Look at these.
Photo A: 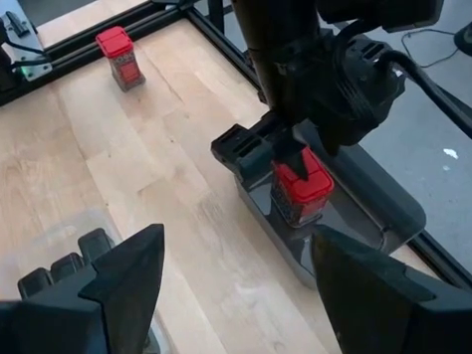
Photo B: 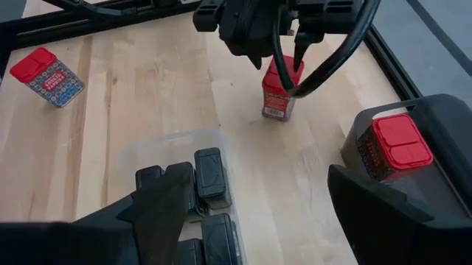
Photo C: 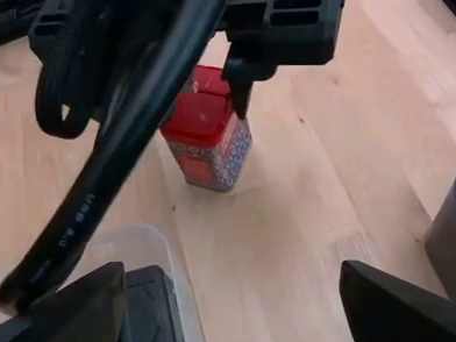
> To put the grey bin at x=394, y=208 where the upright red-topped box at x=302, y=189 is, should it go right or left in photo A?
Left
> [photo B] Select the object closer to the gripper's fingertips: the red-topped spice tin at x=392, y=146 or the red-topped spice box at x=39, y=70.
The red-topped spice tin
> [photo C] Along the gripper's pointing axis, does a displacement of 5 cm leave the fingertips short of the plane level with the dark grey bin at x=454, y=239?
Yes
